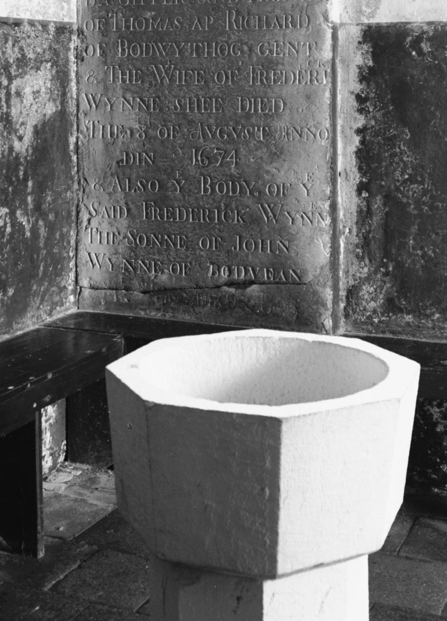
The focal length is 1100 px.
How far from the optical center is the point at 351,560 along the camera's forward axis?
2432mm

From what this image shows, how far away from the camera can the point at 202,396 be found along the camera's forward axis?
274cm

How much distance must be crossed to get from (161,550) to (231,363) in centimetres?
57

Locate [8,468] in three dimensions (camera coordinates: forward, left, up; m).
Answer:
(3.95, 0.76, -0.56)

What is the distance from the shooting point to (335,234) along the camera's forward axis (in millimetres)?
4309

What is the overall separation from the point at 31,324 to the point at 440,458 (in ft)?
5.57

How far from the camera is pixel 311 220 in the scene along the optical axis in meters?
4.32

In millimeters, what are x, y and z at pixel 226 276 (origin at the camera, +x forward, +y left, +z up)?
(4463, -11, 139)

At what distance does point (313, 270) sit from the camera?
435cm

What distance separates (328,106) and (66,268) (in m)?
1.28

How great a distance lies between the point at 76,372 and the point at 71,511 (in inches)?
27.8

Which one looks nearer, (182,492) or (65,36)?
(182,492)

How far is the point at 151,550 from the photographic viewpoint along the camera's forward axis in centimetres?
243

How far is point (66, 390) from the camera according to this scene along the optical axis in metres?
3.80

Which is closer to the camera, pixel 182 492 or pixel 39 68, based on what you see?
pixel 182 492

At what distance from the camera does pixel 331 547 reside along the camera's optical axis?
231cm

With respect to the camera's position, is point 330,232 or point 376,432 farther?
point 330,232

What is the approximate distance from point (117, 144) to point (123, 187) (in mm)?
175

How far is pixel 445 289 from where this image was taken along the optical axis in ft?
13.8

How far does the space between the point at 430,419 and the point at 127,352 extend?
1.24 metres

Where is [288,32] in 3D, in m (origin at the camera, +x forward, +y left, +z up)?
(4.23, -0.25, 1.06)
